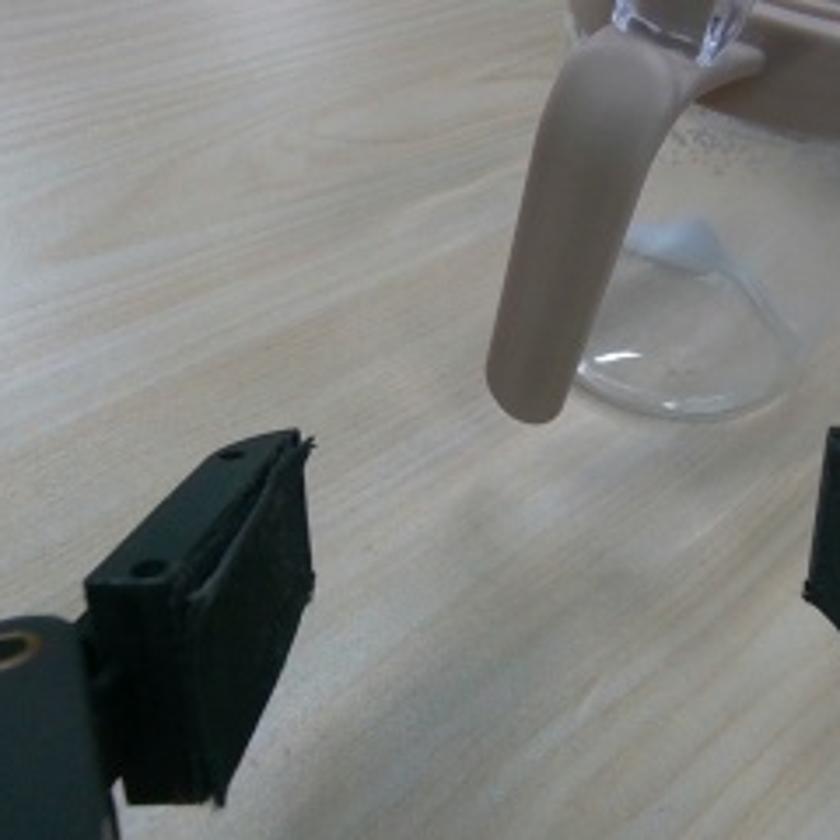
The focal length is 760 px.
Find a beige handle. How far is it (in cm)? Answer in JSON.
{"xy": [624, 89], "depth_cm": 10.5}
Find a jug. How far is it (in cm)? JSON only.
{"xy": [747, 124], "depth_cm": 12.2}
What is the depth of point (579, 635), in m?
0.145
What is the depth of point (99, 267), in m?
0.190
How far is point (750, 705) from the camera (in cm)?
14.1
